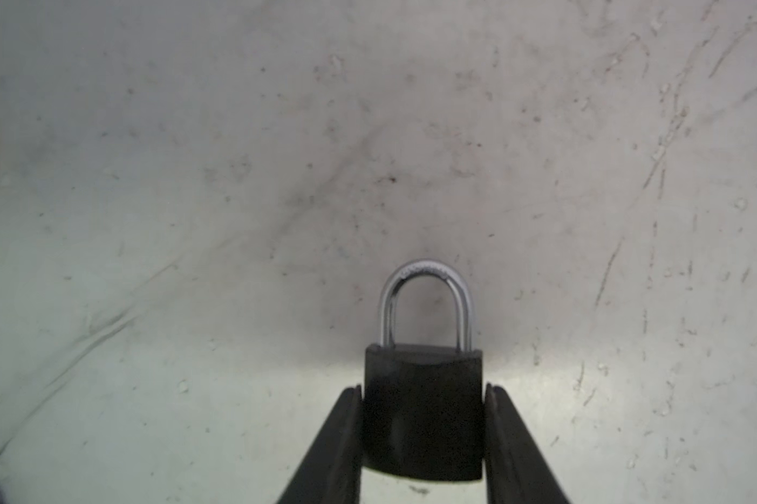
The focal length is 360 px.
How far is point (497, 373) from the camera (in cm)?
11.9
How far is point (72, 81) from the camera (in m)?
0.113
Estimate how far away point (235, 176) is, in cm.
11.5
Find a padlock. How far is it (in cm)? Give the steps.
Pixel: (421, 398)
Endpoints: (365, 370), (482, 370)
Span in pixels = 482 - 365 = 117 px
Real span ≈ 3.0 cm
Depth = focal length × real span / span in pixels = 360 × 3.0 / 117 = 9.2 cm
